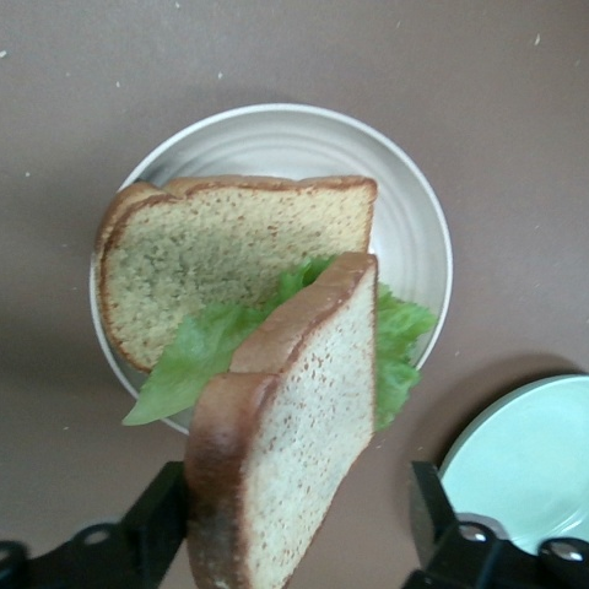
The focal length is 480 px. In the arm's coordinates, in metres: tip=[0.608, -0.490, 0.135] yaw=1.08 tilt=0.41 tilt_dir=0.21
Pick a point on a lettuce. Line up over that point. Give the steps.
Lettuce: pixel (199, 352)
Where the gripper would land: (300, 479)
Error right in the picture ≈ -0.032 m
Error up in the picture ≈ 0.010 m
Picture right, in the arm's axes = (cos(yaw), sin(yaw)) = (cos(1.08), sin(1.08)) = (0.471, 0.882)
Picture up, in the arm's axes = (-sin(yaw), cos(yaw)) = (-0.882, 0.471)
Move = error right × picture right + error up × picture up = -0.032 × (0.471, 0.882) + 0.010 × (-0.882, 0.471) = (-0.024, -0.024) m
Goal = tip + move = (0.608, -0.490) + (-0.024, -0.024) = (0.584, -0.514) m
Length of the move = √((-0.024)² + (-0.024)²) = 0.034 m
Lined up before the move (within 0.02 m)? 0.034 ≥ 0.02, so no
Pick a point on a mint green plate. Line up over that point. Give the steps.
Mint green plate: pixel (551, 463)
Where the gripper would land: (300, 479)
Error right in the picture ≈ 0.239 m
Error up in the picture ≈ -0.165 m, ignoring height (the point only appears above the landing spot because of the viewpoint)
Picture right, in the arm's axes = (cos(yaw), sin(yaw)) = (cos(1.08), sin(1.08)) = (0.471, 0.882)
Picture up, in the arm's axes = (-sin(yaw), cos(yaw)) = (-0.882, 0.471)
Move = error right × picture right + error up × picture up = 0.239 × (0.471, 0.882) + (-0.165) × (-0.882, 0.471) = (0.258, 0.133) m
Goal = tip + move = (0.608, -0.490) + (0.258, 0.133) = (0.866, -0.357) m
Length of the move = √(0.258² + 0.133²) = 0.290 m
Lined up before the move (within 0.02 m)? 0.290 ≥ 0.02, so no
